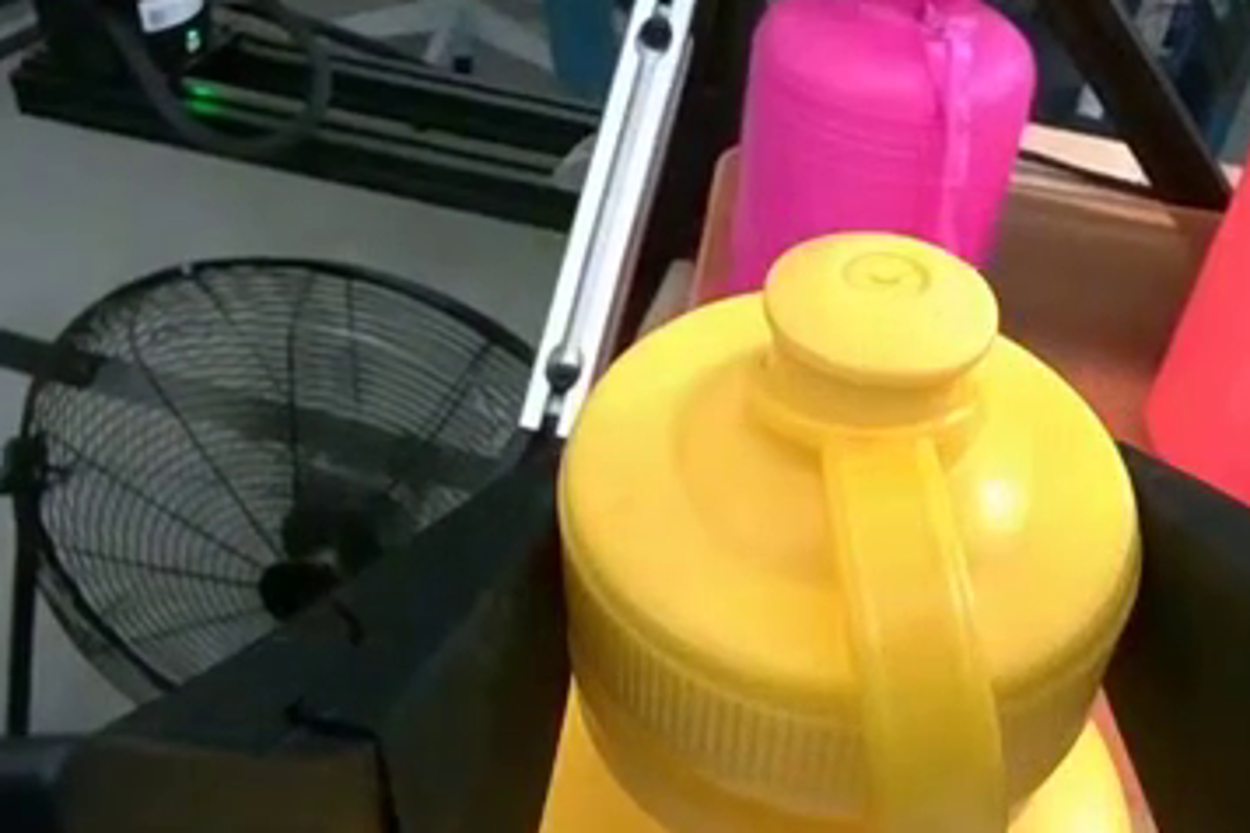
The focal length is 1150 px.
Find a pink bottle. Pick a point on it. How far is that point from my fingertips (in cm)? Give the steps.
Where the fingertips would meet: at (857, 512), depth: about 10.9 cm
Pink bottle: at (908, 47), depth: about 26.1 cm
Forward = object depth - fingertip depth = 26.1 - 10.9 = 15.2 cm
Right of the fingertips: about 2.7 cm
Down from the fingertips: about -8.0 cm
Total distance = sqrt(forward^2 + right^2 + down^2) = sqrt(15.2^2 + 2.7^2 + (-8.0)^2) = 17.4 cm
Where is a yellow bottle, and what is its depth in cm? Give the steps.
Location: (835, 554)
Edges: (565, 595), (1136, 595)
Span in the image = 1136 - 565 = 571 px
True span: about 4.3 cm
Depth = focal length * true span / span in the image = 1150 * 4.3 / 571 = 8.7 cm
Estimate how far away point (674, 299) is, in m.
0.409
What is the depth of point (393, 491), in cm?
93.4
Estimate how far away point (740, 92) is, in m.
0.389
